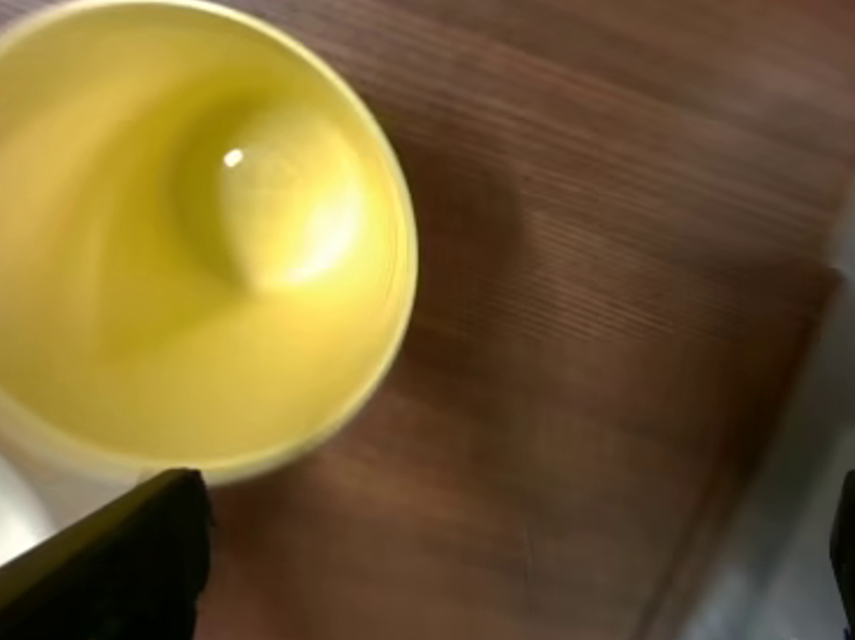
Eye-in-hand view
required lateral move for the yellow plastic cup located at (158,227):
Left.
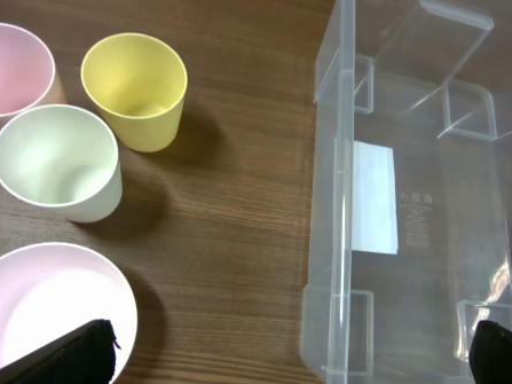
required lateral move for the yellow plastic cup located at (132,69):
Left.
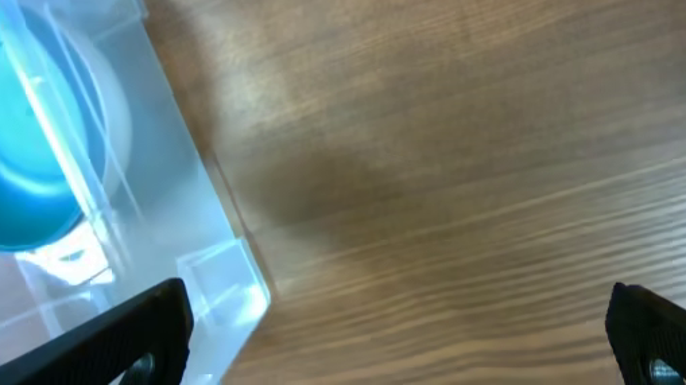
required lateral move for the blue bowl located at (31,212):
Left.
